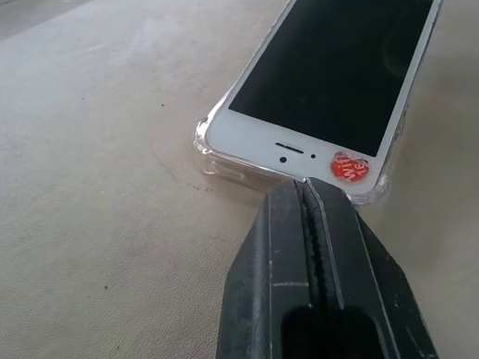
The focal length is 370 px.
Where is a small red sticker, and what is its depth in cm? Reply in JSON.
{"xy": [349, 168], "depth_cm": 11.1}
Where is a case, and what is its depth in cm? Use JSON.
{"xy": [213, 158], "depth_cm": 11.7}
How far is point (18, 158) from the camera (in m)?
0.120
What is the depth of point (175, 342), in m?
0.083
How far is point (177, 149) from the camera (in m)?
0.127
